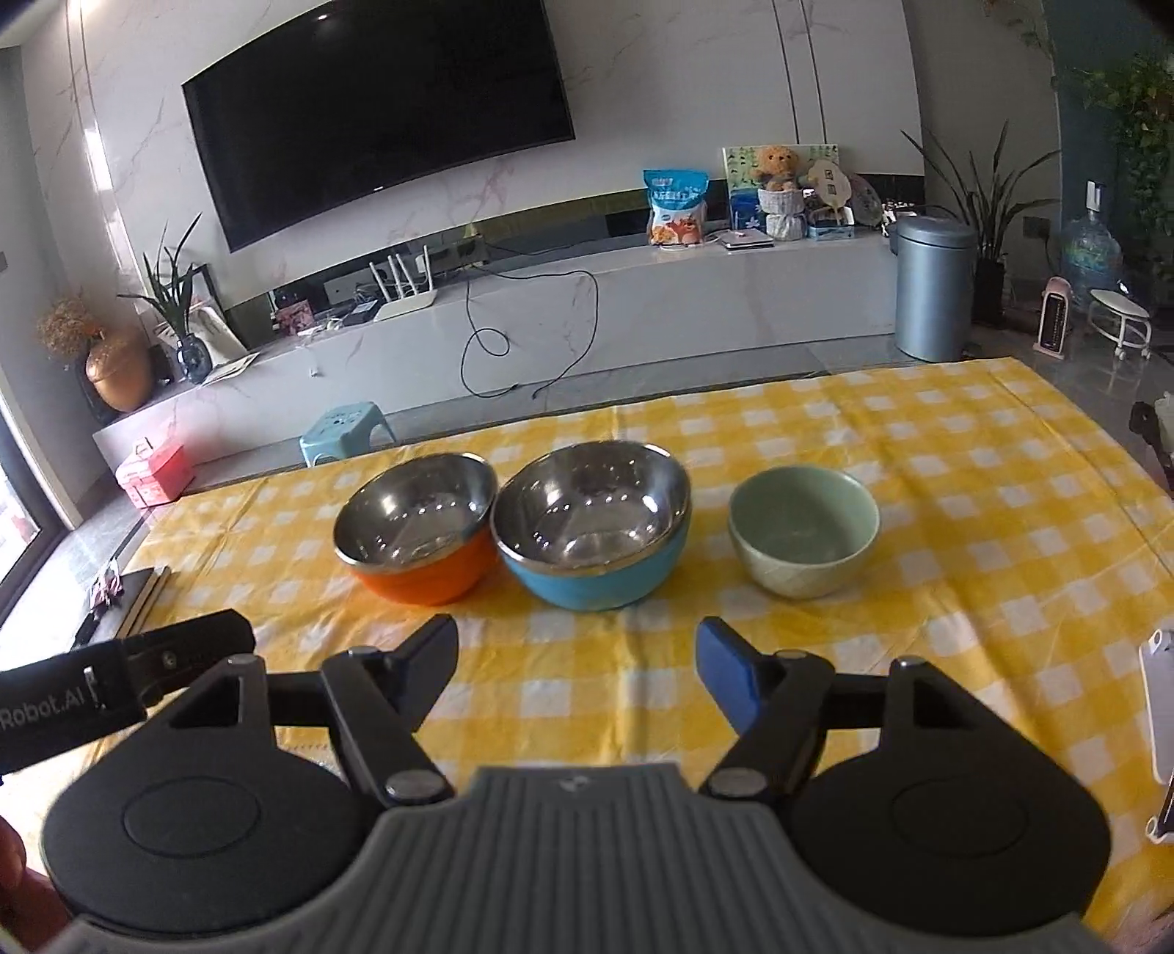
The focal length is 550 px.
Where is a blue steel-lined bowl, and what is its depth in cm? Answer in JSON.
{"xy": [588, 525], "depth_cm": 35.1}
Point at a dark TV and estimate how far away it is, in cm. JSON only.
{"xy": [360, 97], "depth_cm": 114.7}
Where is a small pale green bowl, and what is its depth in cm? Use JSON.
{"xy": [805, 528], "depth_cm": 33.2}
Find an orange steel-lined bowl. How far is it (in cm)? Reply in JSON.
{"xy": [413, 534], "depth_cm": 37.5}
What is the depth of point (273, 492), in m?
0.559
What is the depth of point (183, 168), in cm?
124.9
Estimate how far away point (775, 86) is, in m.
1.191
